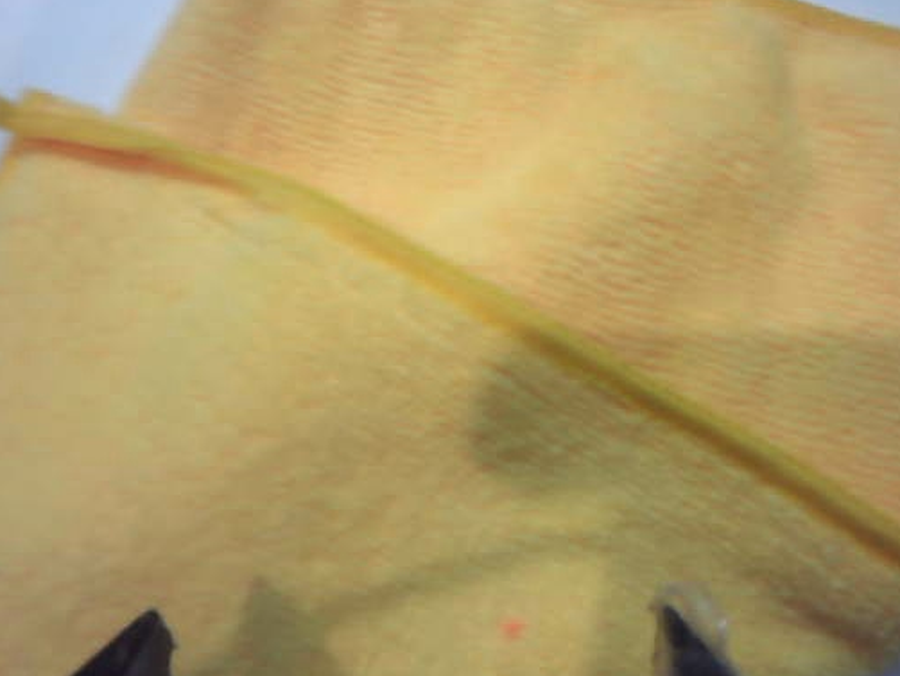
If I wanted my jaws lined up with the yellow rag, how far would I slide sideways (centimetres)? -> right: 0.5
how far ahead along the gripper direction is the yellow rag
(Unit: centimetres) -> 4.4
